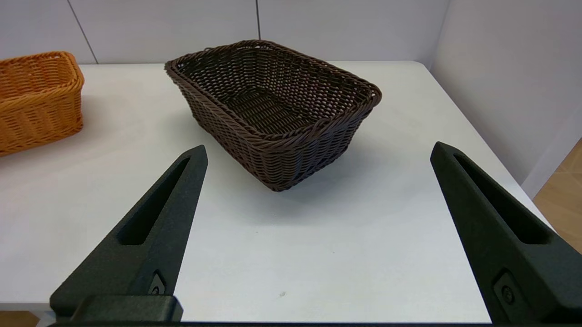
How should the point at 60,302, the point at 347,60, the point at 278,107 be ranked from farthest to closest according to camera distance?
1. the point at 347,60
2. the point at 278,107
3. the point at 60,302

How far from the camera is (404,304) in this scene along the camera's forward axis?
0.271m

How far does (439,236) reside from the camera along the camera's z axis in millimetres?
327

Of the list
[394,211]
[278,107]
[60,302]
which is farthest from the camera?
[278,107]

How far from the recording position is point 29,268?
1.016ft

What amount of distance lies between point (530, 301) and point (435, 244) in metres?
0.275

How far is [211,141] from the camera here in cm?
47.8

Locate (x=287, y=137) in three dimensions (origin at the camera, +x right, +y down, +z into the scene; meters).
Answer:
(-0.005, -0.029, 0.313)

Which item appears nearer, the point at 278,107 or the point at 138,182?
the point at 138,182

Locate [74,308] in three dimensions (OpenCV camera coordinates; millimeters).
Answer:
(-47, 31, 62)

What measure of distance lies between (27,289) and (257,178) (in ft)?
0.869

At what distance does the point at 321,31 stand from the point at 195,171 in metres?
0.635

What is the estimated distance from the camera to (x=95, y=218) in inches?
14.18

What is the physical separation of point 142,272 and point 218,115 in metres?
0.303

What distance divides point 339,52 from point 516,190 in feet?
1.538

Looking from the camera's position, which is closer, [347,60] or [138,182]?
[138,182]

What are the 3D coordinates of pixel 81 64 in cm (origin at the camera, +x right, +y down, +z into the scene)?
(-53.4, -25.6, 73.9)

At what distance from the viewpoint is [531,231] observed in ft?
0.267

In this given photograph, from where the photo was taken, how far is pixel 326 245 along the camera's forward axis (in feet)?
1.059

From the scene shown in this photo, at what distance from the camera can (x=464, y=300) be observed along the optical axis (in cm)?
27.1

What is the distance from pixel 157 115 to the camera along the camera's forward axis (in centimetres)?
55.1

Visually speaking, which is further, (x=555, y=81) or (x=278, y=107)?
(x=278, y=107)

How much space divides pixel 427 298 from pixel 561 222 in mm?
290
